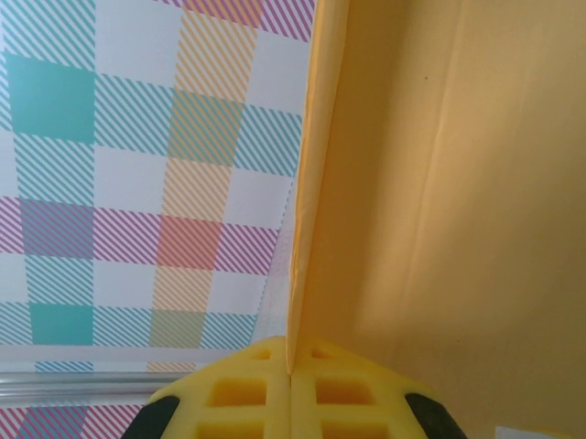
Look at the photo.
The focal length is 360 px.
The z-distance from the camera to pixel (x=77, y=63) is 40 centimetres.
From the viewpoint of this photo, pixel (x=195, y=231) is 53 centimetres away.
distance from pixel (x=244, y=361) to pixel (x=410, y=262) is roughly 6 centimetres
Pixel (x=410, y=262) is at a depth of 11 centimetres.
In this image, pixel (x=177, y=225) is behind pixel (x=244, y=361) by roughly 44 centimetres.
